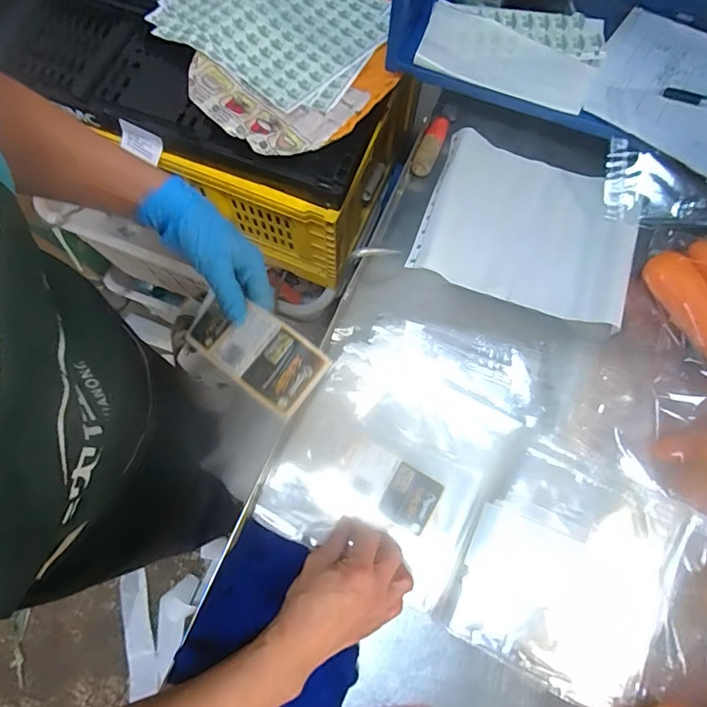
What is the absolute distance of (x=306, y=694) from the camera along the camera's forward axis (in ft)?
1.39

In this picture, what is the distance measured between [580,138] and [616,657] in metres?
0.56

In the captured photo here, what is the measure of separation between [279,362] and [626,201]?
474 mm

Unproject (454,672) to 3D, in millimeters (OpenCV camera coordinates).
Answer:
(95, 298, 445)

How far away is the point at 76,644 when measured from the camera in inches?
43.88

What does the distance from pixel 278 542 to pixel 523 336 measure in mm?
345

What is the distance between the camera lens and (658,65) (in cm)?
60.3

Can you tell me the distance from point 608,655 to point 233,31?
84.7 cm

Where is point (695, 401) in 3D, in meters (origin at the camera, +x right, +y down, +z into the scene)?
(0.362, 0.051, 0.504)

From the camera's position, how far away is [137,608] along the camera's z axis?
3.734 ft

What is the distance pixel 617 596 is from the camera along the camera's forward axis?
0.43 metres

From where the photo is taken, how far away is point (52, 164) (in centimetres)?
40.2

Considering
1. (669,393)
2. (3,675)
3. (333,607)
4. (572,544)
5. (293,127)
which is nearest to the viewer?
(333,607)

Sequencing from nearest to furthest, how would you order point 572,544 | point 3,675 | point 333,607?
1. point 333,607
2. point 572,544
3. point 3,675

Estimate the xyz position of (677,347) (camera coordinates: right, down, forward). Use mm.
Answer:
(369, -7, 543)

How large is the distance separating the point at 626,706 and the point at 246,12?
3.031 ft

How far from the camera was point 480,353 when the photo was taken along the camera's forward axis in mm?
532

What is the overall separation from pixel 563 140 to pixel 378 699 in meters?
0.65

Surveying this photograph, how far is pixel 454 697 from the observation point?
0.44 meters

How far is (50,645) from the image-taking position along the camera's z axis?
1.11 metres

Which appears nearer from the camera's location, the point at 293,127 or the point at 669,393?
the point at 669,393

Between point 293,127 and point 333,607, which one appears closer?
point 333,607

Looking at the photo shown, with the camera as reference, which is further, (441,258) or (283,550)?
(441,258)
